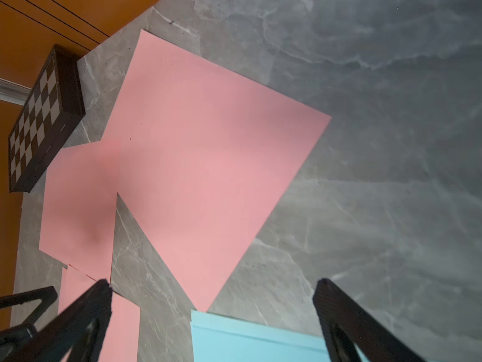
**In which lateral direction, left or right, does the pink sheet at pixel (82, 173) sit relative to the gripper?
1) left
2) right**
1

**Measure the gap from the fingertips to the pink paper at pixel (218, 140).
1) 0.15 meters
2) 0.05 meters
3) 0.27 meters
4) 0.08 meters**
1

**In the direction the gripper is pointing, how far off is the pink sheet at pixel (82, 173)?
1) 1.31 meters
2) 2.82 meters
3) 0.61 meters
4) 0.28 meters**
4

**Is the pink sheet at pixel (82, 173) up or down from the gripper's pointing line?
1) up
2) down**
2

